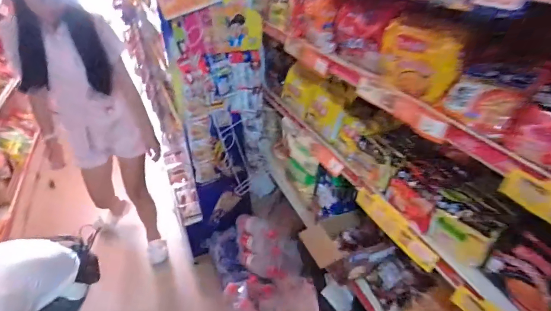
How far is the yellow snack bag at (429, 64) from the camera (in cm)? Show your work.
Edge pixels: (423, 16), (423, 101)
True size ~ 19.0 cm
Apparent size = 101 - 16 = 85 px
Focal length ~ 340 px
Depth = focal length * true size / apparent size = 340 * 19.0 / 85 = 76.0 cm
